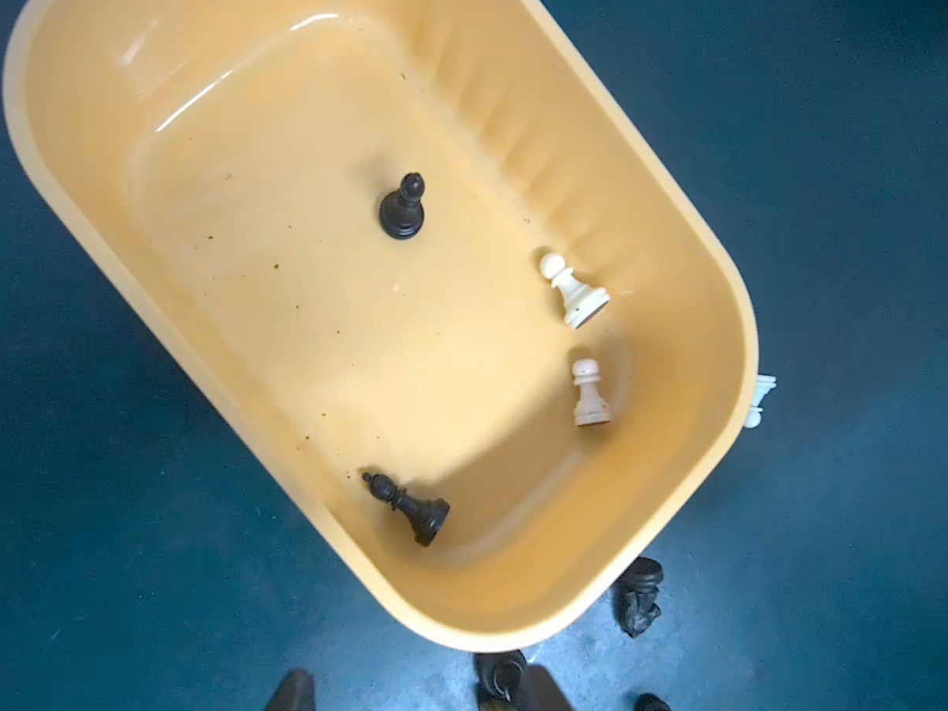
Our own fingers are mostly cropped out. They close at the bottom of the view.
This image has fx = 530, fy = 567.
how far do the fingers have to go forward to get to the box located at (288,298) About 0.148 metres.
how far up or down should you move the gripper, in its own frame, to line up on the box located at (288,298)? Up by 0.030 metres.
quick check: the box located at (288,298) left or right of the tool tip Left.
